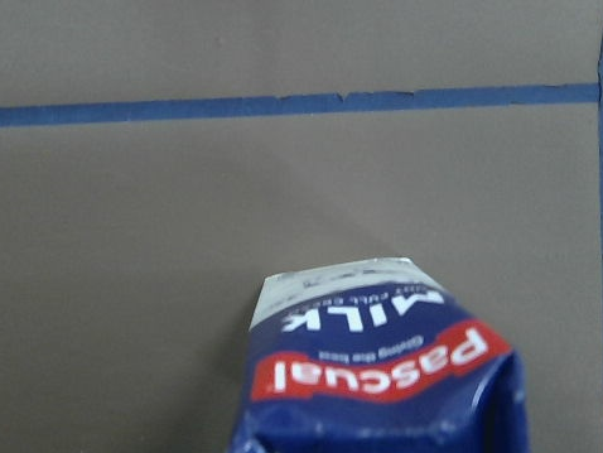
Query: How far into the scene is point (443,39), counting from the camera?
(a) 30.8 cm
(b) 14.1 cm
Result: a
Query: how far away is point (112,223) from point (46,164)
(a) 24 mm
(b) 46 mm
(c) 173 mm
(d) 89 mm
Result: b
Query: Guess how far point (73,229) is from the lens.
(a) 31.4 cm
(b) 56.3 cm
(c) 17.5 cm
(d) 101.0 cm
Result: a
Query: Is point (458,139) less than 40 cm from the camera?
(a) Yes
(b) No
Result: a
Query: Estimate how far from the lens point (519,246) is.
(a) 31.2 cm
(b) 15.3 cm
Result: a
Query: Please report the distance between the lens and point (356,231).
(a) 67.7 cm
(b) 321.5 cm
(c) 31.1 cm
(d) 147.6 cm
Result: c
